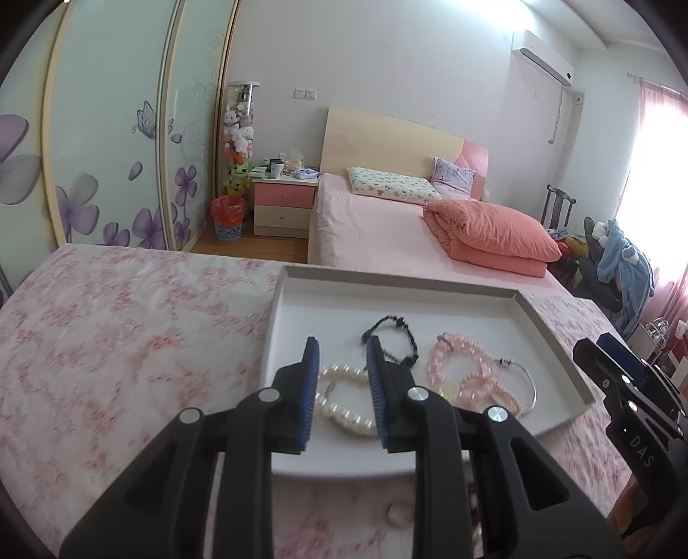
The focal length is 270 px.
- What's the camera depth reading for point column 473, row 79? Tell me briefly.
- Depth: 160 cm.
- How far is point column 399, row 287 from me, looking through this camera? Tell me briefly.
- Depth: 30 cm.
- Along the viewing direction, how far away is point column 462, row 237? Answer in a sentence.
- It's roughly 108 cm from the lens.
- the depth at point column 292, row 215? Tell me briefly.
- 185 cm.
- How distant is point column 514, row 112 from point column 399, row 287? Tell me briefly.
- approx 271 cm
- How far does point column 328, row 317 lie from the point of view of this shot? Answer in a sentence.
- The camera is 27 cm from point column 328, row 317.
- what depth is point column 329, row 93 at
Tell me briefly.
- Depth: 167 cm.
